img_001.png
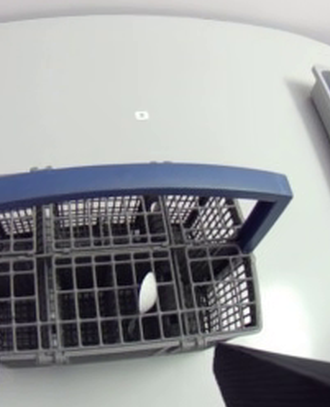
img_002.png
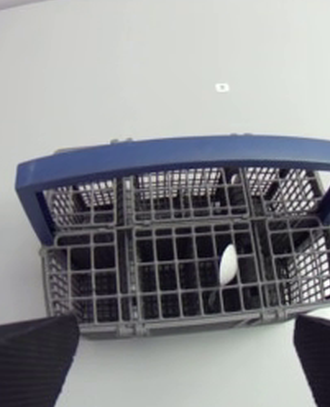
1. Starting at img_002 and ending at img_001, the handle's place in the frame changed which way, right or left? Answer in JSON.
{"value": "left"}
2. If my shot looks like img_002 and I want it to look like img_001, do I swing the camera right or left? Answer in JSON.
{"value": "right"}
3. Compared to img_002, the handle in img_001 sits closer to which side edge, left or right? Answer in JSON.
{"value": "left"}
